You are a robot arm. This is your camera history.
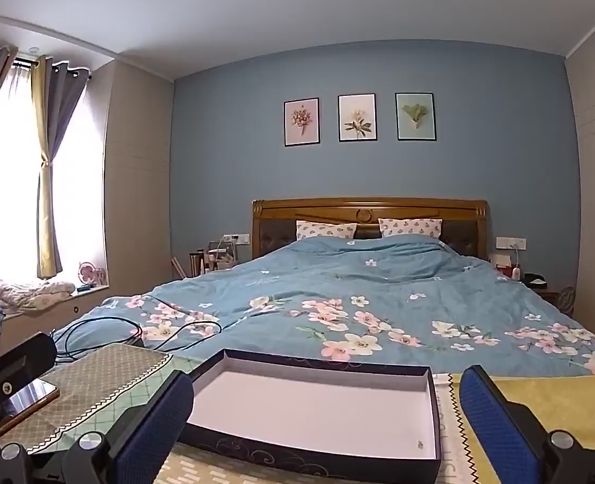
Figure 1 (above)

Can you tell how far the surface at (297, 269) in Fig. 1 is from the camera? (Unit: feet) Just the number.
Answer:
5.6
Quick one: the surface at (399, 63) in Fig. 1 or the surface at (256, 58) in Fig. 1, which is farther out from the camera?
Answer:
surface at (256, 58) in Fig. 1
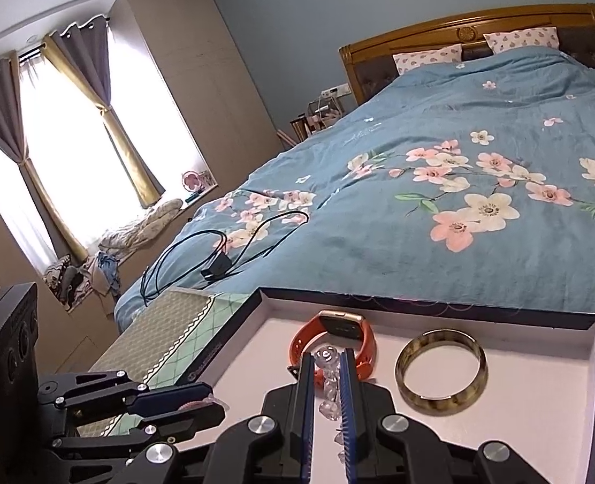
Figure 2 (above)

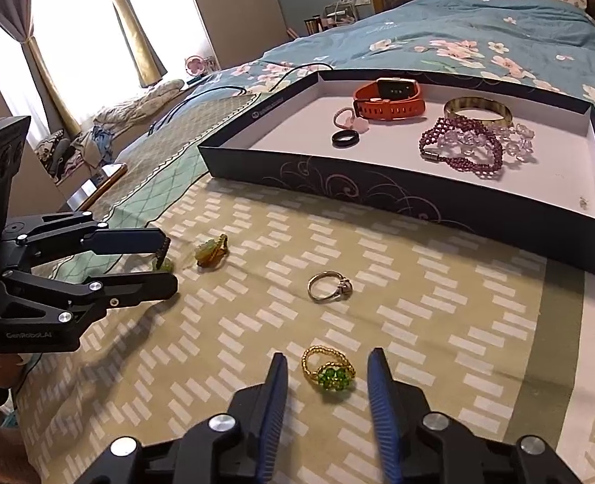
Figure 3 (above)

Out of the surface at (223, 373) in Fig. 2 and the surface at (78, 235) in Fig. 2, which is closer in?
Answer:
surface at (223, 373) in Fig. 2
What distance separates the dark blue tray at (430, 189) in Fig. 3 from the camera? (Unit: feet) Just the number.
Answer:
0.5
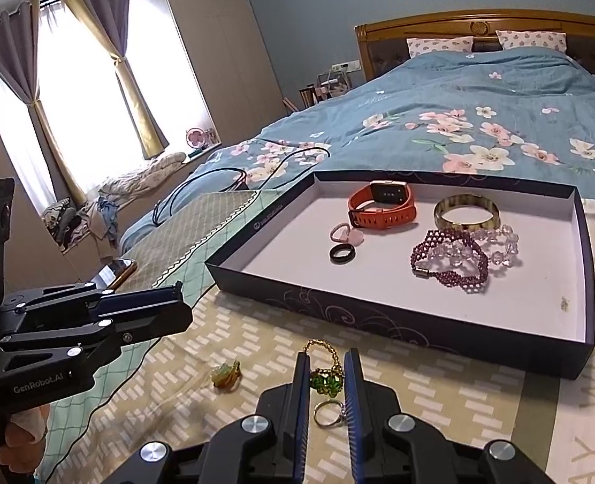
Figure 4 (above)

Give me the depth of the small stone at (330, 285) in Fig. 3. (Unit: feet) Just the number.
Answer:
0.5
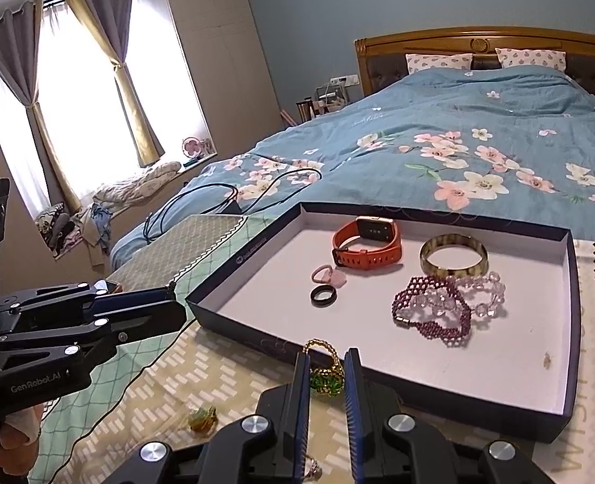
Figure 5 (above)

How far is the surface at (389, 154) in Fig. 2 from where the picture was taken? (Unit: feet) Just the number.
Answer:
2.4
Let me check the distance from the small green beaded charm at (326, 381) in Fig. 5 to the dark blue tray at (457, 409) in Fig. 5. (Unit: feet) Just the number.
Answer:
0.3
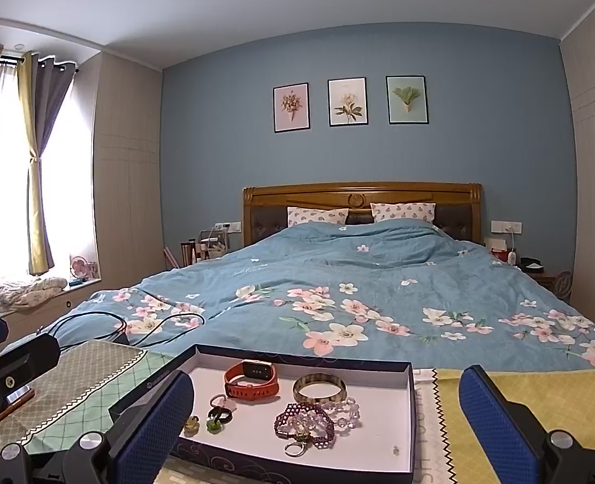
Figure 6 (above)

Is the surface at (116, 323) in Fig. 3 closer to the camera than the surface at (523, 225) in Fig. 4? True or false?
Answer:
true
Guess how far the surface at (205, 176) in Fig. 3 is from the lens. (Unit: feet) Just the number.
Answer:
1.0
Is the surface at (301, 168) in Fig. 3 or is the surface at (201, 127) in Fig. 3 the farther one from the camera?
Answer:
surface at (201, 127) in Fig. 3
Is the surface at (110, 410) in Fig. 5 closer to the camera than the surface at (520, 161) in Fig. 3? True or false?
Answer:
false
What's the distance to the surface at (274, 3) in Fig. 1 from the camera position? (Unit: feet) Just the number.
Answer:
6.1
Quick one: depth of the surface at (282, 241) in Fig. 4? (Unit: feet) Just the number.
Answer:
1.1
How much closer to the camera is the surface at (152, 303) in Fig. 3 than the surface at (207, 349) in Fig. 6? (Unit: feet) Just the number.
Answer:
0.8
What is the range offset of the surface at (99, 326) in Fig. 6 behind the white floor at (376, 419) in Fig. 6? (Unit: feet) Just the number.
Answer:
1.7
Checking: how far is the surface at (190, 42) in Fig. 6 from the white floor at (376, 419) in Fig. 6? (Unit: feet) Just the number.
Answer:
10.0
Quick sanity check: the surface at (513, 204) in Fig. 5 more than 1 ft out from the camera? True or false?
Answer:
true
